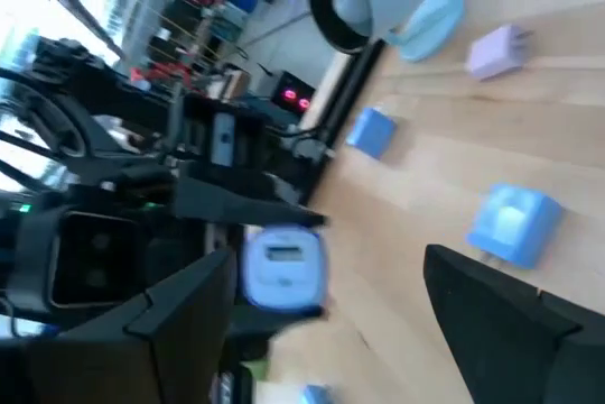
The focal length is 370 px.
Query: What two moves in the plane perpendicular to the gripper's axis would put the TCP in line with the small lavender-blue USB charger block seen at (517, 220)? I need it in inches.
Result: 6.0 to the right / 2.1 down
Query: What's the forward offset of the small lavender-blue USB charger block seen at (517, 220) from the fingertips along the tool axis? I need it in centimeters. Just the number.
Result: 15.4
